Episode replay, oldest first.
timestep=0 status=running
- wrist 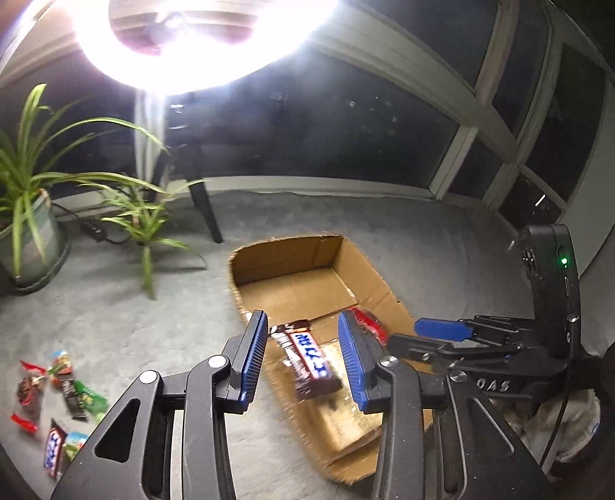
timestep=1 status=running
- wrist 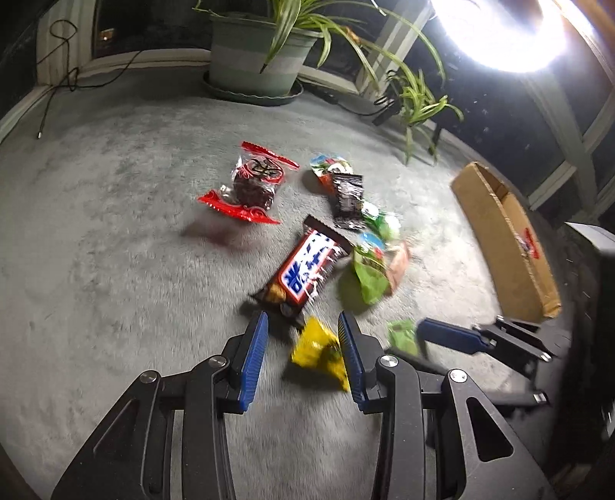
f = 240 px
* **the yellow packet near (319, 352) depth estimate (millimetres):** 123
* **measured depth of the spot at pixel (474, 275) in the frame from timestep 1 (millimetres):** 233
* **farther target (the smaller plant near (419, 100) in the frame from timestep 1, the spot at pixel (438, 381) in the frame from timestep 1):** smaller plant near (419, 100) in the frame from timestep 1
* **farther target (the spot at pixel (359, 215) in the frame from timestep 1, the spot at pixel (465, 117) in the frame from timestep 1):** spot at pixel (465, 117) in the frame from timestep 1
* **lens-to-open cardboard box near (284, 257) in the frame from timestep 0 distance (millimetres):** 308
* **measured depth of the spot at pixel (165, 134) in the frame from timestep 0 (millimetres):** 219
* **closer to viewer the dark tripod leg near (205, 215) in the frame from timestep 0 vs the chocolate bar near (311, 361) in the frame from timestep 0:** chocolate bar
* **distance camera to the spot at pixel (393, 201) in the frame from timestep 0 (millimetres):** 641
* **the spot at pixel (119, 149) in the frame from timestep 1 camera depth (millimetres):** 161
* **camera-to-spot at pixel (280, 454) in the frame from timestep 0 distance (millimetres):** 166
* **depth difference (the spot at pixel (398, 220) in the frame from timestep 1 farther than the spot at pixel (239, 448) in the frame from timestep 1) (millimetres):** 132
